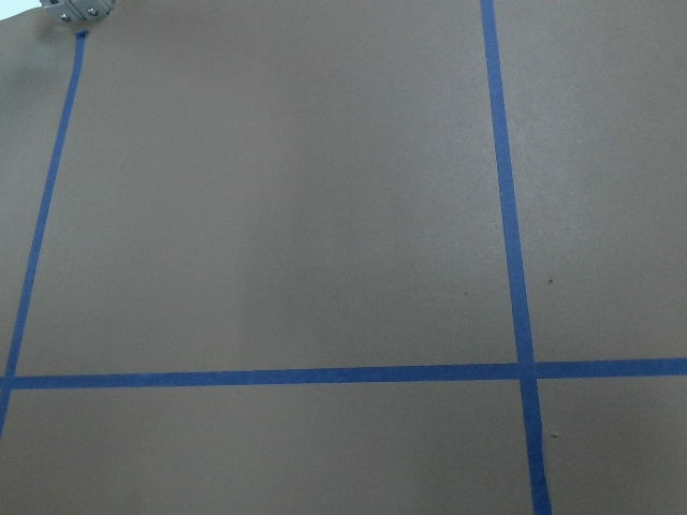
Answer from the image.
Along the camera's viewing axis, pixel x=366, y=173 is 38.3 centimetres out.
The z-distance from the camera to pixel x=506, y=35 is 39.5 centimetres.
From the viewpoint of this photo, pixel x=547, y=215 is 33.9 centimetres away.
